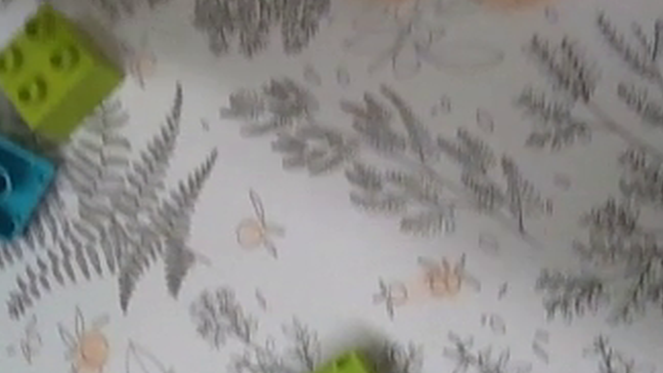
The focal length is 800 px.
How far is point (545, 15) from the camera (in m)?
0.237
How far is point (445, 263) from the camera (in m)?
0.237
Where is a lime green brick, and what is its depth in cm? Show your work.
Location: (50, 70)
Opposite edges: (15, 39), (89, 113)
Span in pixels = √((89 − 15)² + (113 − 39)²) = 105 px
Real span ≈ 3.5 cm
Distance = focal length × real span ÷ span in pixels = 800 × 3.5 ÷ 105 = 26.7 cm
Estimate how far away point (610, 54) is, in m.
0.230
